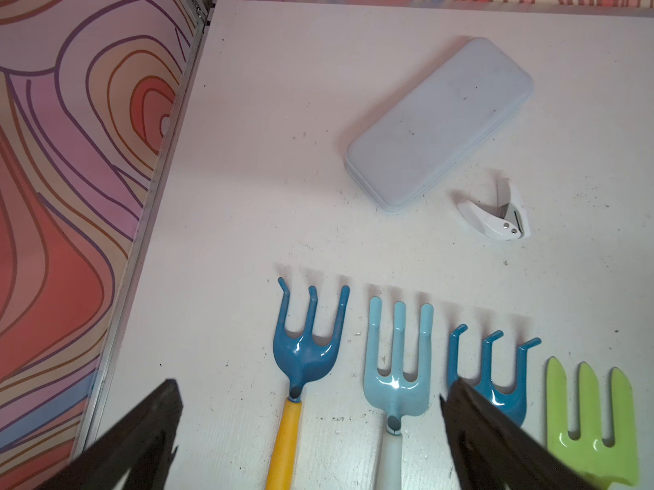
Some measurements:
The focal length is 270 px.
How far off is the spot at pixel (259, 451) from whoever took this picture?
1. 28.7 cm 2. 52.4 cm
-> 1. 28.7 cm
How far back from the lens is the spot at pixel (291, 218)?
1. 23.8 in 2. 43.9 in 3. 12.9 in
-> 3. 12.9 in
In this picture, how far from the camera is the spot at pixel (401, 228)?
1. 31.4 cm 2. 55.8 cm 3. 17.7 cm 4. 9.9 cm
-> 1. 31.4 cm
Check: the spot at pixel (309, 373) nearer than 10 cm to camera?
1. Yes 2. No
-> 2. No
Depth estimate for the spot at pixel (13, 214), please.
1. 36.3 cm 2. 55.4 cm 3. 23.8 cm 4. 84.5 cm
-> 3. 23.8 cm
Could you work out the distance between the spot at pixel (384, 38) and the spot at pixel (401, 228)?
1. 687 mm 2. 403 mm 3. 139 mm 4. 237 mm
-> 4. 237 mm
